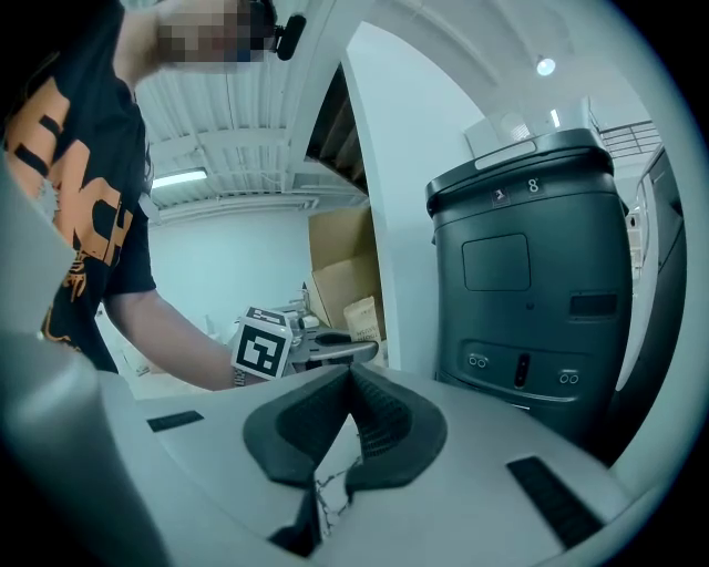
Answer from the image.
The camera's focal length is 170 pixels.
How much farther away does pixel <356, 146> sit than pixel <250, 320>? No need to be exact. Say it as you would aloud.
one thousand six hundred ninety-nine millimetres

How far off is pixel <356, 146> from pixel <250, 320>? No need to be exact. Say it as you would aloud.
two thousand four hundred sixty-four millimetres

Tell me which of pixel <392, 274> and pixel <438, 184> is more distant from the lens.
pixel <392, 274>

Please determine whether pixel <402, 321> is closer to the camera than pixel <465, 343>.
no

Under 4700 millimetres from the camera, pixel <350, 181>?
yes

Work out how far pixel <350, 181> is from pixel <402, 321>. No need to be exact. Say it as you would aloud.
two thousand four hundred thirteen millimetres

Please give distance of pixel <438, 184> from pixel <465, 343>. No need to be exact. Say it as you would aloud.
four hundred thirty-five millimetres

